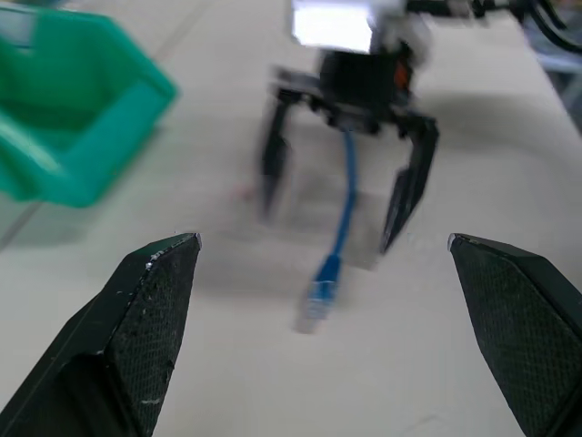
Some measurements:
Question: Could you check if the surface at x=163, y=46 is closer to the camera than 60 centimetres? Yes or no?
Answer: Yes

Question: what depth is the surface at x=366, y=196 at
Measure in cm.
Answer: 24.1 centimetres

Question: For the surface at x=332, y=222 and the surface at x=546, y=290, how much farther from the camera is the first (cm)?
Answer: 16.2 centimetres

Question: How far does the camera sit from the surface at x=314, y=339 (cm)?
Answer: 18.1 centimetres

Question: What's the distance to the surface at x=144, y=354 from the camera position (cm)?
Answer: 6.6 centimetres

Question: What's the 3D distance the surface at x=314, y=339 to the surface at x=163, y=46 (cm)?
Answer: 33.5 centimetres

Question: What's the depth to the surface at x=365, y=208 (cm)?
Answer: 23.5 centimetres

